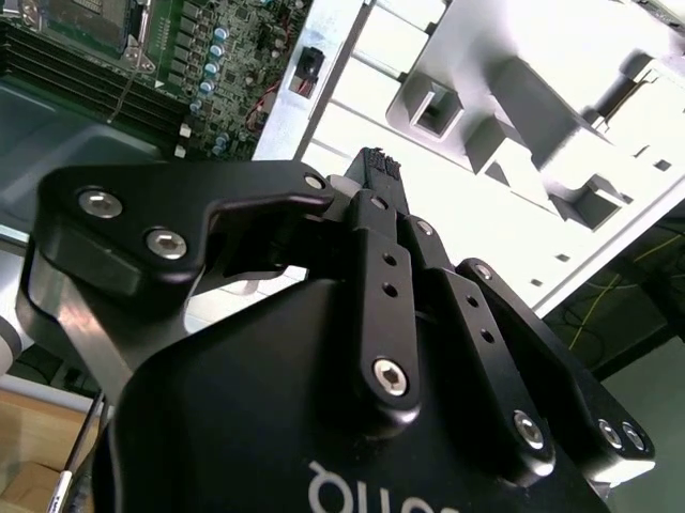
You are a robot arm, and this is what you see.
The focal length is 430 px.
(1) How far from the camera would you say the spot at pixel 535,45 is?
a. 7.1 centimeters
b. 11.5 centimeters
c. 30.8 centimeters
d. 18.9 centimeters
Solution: c
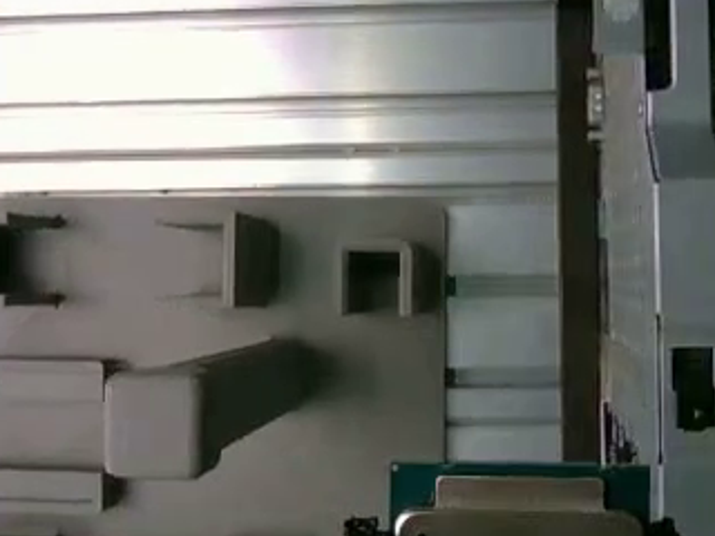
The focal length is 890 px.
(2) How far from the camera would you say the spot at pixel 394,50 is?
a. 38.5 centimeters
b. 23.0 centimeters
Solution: a
